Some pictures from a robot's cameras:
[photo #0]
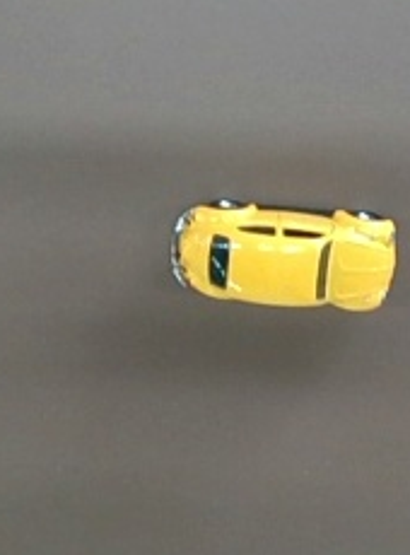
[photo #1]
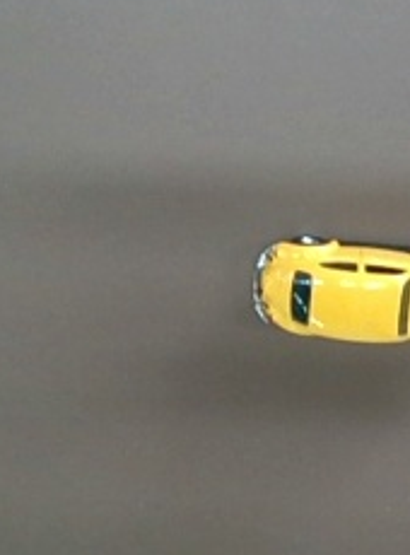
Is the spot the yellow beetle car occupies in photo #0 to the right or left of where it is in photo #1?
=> left
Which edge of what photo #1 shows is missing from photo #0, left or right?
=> left
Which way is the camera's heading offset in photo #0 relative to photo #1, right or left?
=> right
